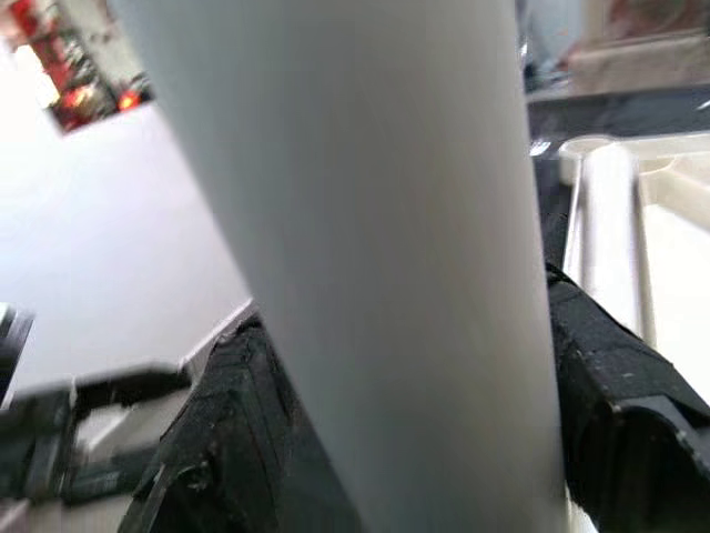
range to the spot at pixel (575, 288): 8 centimeters
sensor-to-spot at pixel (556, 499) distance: 7 centimeters
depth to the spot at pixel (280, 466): 7 centimeters
